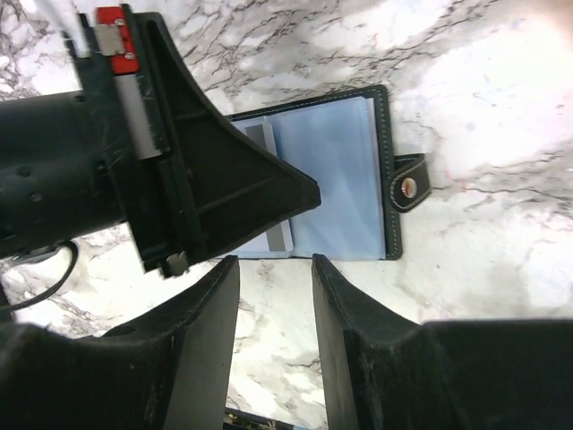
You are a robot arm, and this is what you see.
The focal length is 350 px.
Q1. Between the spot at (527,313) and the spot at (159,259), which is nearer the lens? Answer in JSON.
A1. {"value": "spot at (159,259)"}

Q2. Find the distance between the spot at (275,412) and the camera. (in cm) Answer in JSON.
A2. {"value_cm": 30.2}

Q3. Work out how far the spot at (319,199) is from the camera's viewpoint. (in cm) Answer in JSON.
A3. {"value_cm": 20.1}

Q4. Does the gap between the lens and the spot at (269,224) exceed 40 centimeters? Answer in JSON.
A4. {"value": false}

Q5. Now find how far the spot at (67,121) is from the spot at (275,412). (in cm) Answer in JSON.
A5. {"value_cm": 27.9}

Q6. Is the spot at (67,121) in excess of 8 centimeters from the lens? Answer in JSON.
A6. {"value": true}

